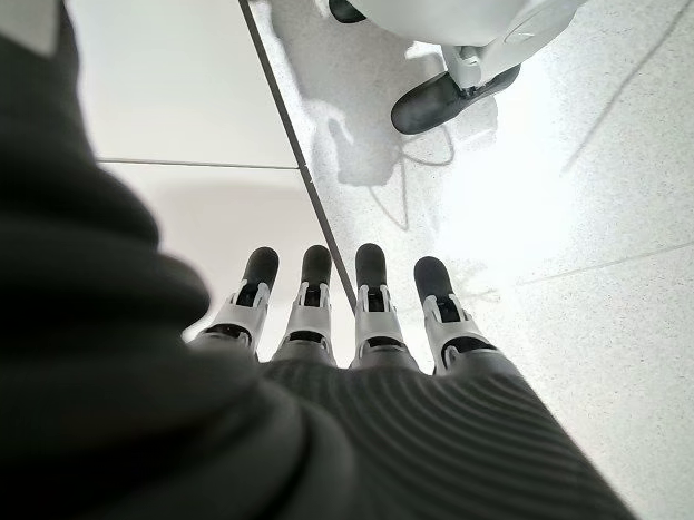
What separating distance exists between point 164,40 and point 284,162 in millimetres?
201

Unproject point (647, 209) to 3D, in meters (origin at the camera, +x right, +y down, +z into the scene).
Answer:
(0.401, -0.067, 0.481)

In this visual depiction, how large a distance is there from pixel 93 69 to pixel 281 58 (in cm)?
38.7

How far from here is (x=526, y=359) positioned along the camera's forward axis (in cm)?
56.4

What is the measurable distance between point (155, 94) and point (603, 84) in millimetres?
542

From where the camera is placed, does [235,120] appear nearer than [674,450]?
Yes

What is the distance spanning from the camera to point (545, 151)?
19.56 inches

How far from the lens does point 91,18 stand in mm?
246

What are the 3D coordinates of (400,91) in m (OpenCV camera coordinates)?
(0.081, -0.260, 0.526)

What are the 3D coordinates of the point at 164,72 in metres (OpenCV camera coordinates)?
(-0.174, -0.179, 0.304)

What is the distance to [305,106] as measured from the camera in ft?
1.847

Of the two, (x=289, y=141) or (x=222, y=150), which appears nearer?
(x=222, y=150)

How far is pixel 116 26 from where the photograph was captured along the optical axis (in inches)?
10.50

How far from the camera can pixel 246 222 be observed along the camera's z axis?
358mm

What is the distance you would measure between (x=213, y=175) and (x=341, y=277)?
28.7 cm

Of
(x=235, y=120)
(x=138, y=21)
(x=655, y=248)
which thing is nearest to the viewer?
(x=138, y=21)

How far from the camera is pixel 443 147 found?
52.8 centimetres

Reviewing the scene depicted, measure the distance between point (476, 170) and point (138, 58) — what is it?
17.78 inches

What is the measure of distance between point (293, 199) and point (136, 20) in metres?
0.254

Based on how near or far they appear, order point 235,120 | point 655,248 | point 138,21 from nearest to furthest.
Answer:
point 138,21, point 235,120, point 655,248

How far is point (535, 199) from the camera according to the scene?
1.684 feet

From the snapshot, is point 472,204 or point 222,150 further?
point 472,204

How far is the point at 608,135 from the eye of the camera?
1.556ft
